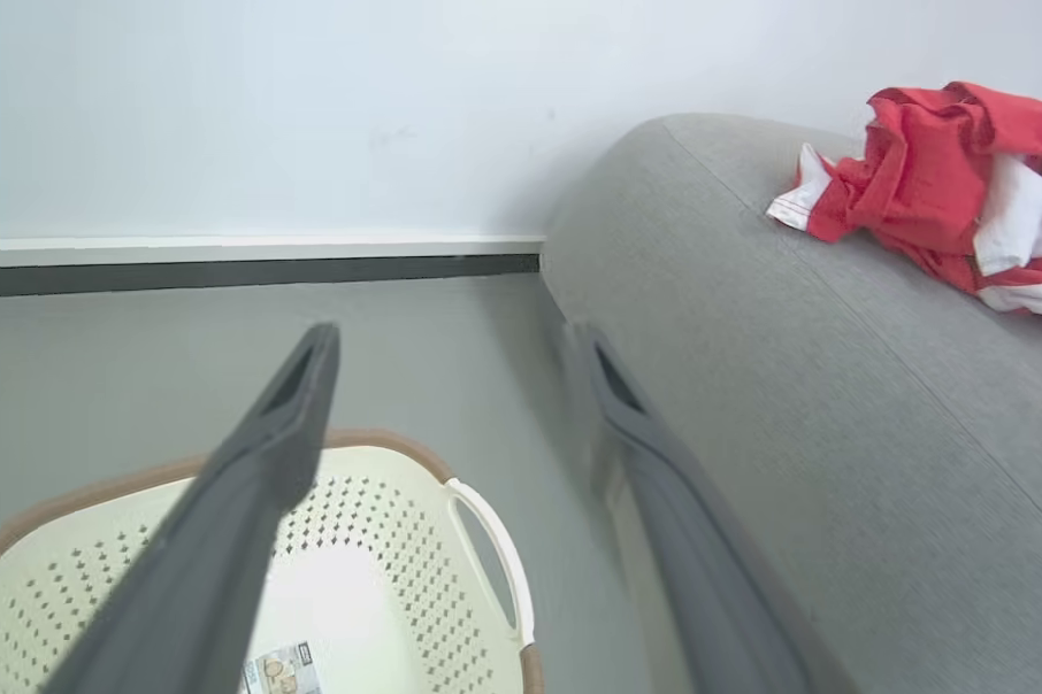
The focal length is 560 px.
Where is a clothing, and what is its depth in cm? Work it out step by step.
Position in the image: (967, 197)
Edge pixels: (935, 278), (1008, 94)
Apparent size = √((1008 - 935)² + (278 - 94)²) = 198 px
True size ≈ 13.7 cm
Depth = focal length · true size / apparent size = 560 · 13.7 / 198 = 38.7 cm
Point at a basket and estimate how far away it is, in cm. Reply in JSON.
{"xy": [397, 541], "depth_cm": 45.5}
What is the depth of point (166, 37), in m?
0.443
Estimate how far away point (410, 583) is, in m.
0.452
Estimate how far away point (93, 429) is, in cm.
48.1
